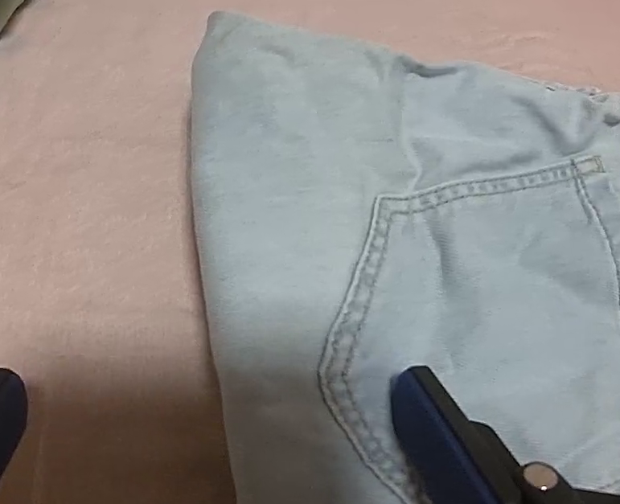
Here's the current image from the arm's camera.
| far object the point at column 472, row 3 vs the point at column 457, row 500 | The point at column 472, row 3 |
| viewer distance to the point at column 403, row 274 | 12.1 cm |
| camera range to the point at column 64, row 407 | 11.0 cm |
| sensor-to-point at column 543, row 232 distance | 13.7 cm |
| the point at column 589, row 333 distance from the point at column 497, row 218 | 4.3 cm |
